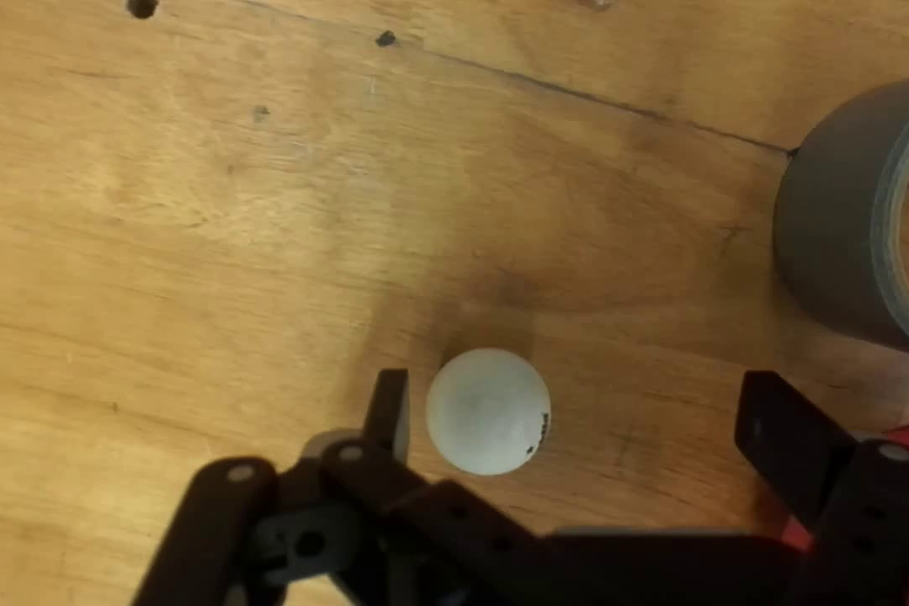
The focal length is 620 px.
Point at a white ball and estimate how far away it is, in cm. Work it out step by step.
Location: (488, 398)
Endpoints: (488, 348), (488, 474)
Apparent size = 474 - 348 = 126 px
Actual size ≈ 3.9 cm
Depth = focal length · actual size / apparent size = 620 · 3.9 / 126 = 19.2 cm
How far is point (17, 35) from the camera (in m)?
0.20
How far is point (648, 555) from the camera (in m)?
0.09
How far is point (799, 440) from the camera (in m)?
0.13
